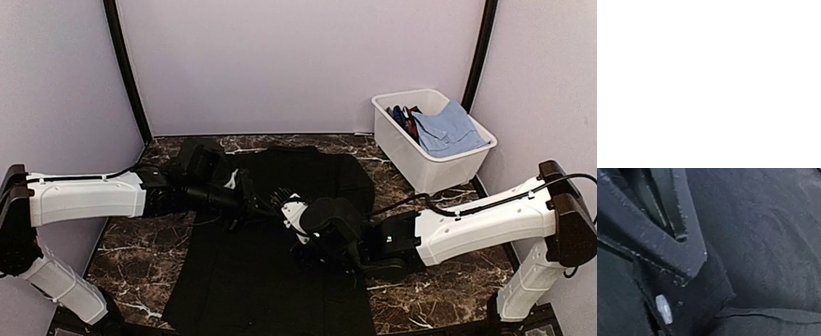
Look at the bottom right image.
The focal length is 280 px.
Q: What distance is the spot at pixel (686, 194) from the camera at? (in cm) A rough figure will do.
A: Maybe 10 cm.
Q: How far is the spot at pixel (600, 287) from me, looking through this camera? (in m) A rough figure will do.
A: 0.25 m, roughly.
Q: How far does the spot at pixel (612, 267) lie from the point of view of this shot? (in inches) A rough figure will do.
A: Around 10 in.
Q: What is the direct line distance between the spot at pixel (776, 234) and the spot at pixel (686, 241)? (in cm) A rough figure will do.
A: About 27 cm.
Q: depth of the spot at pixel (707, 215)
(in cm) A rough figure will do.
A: It's 33 cm away.
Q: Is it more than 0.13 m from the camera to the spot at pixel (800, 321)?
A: Yes
